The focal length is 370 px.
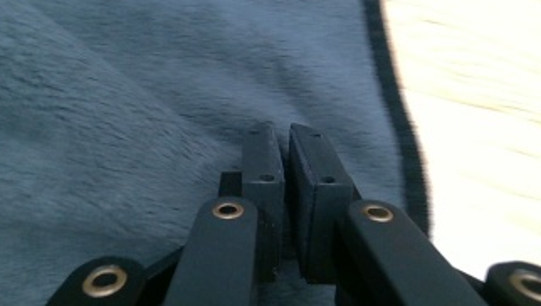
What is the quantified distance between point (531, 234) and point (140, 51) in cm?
13.5

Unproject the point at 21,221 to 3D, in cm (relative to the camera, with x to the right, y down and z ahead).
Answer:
(-5.9, 1.6, 8.3)

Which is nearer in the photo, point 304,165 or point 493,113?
point 304,165

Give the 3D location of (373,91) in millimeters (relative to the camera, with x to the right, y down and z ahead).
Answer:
(35, -21, 127)

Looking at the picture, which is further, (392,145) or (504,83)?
(504,83)

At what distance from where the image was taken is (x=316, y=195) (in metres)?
0.075

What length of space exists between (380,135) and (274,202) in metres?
0.049

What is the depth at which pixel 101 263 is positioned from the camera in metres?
0.061

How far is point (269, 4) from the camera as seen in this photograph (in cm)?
12.9

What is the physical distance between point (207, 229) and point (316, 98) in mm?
64

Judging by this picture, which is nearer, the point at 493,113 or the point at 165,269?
the point at 165,269

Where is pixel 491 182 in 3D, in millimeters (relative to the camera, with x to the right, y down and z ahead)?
(74, 10, 127)

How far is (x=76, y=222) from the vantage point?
3.37 inches

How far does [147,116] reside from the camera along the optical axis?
0.096 meters

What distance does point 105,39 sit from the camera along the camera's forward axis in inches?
4.13

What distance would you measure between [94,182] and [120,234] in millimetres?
15

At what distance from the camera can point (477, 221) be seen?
0.393ft

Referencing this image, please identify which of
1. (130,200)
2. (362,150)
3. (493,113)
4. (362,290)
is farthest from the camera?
(493,113)

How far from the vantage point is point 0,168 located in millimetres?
86

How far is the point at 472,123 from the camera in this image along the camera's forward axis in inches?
5.34

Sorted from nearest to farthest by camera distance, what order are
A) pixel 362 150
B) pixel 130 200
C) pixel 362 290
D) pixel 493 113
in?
pixel 362 290
pixel 130 200
pixel 362 150
pixel 493 113

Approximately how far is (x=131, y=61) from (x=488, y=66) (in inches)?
5.33

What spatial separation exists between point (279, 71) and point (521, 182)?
9.1cm
